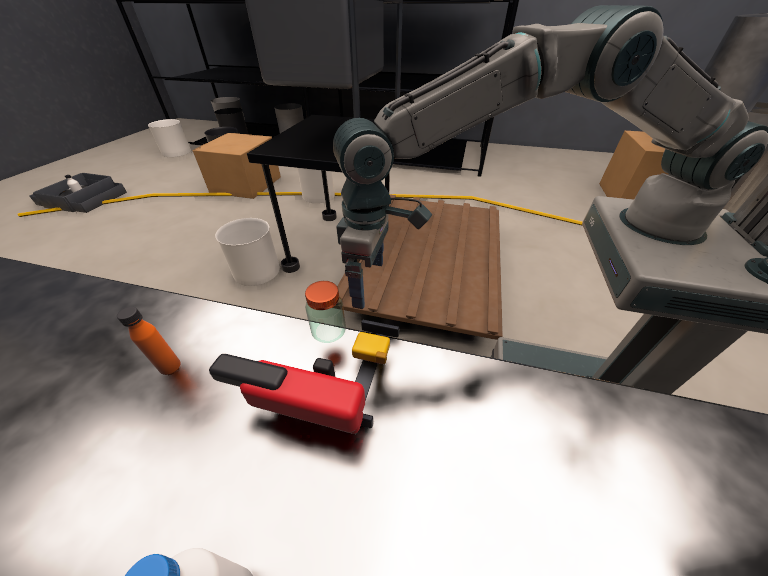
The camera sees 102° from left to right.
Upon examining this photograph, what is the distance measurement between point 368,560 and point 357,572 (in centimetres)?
1.6

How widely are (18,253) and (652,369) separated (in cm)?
370.6

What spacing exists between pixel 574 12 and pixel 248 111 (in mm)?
4204

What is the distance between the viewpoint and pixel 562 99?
11.775ft

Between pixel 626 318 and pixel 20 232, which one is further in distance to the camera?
pixel 20 232

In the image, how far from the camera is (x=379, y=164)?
39.3 cm

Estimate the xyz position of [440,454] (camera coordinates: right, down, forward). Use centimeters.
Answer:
(8.1, 23.9, 44.5)

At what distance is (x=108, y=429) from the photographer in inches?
18.55

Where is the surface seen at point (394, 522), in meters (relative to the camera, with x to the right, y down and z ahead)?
(0.013, 0.292, 0.386)

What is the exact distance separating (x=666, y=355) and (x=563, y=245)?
5.482ft

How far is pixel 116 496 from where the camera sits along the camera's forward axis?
40.7cm

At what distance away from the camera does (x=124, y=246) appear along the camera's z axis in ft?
7.59

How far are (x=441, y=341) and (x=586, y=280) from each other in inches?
44.60

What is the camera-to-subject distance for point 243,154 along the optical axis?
2.65 meters

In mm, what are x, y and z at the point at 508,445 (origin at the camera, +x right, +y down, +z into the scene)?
(182, 230, 454)

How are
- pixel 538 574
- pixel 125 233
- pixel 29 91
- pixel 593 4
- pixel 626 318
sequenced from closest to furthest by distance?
pixel 538 574 → pixel 626 318 → pixel 125 233 → pixel 593 4 → pixel 29 91

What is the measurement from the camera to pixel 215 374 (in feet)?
1.41

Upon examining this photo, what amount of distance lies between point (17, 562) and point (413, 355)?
1.828 ft

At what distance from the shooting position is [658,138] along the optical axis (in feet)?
1.80

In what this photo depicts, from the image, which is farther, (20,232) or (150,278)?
(20,232)

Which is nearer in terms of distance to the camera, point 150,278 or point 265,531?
point 265,531

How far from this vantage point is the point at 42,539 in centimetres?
37.4

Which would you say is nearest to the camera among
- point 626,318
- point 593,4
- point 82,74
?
point 626,318
